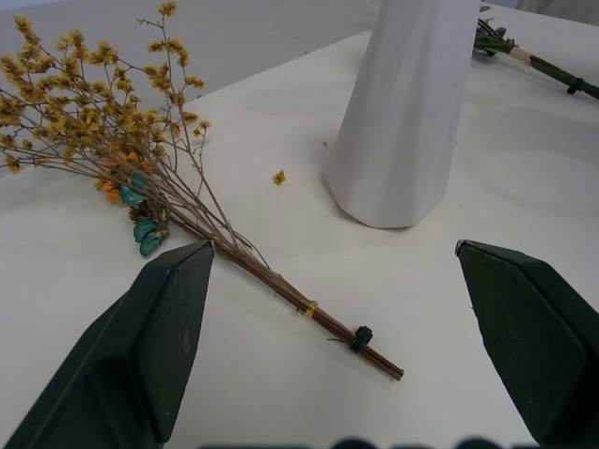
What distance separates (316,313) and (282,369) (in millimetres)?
32

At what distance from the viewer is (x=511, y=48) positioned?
0.455 metres

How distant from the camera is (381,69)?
186 millimetres

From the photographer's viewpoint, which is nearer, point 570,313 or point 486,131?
point 570,313

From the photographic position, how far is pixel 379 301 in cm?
20.7

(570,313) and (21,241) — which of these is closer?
(570,313)

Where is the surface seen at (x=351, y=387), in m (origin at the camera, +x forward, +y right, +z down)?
(0.174, 0.024, 0.077)

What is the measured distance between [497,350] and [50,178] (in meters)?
0.303

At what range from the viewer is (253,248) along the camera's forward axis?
232mm

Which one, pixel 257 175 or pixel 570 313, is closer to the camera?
pixel 570 313

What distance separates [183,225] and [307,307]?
9.6cm

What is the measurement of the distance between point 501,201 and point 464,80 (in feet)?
0.381

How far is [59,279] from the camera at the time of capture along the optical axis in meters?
0.210

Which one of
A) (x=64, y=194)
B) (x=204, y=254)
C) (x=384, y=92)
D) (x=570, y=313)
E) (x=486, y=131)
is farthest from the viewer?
(x=486, y=131)

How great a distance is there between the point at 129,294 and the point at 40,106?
232 millimetres

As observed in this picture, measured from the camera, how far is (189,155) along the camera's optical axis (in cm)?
29.5

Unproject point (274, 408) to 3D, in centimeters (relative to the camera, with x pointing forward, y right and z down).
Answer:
(16.6, -1.1, 8.3)

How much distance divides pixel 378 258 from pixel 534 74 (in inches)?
15.57

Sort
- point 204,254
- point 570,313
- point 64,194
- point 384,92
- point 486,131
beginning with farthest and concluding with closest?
point 486,131
point 64,194
point 384,92
point 204,254
point 570,313

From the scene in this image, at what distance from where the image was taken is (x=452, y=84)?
18.9 cm

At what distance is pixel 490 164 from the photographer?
0.307 m

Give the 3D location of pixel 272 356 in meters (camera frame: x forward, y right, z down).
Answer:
(0.183, -0.013, 0.066)

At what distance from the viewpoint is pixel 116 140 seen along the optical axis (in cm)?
24.7
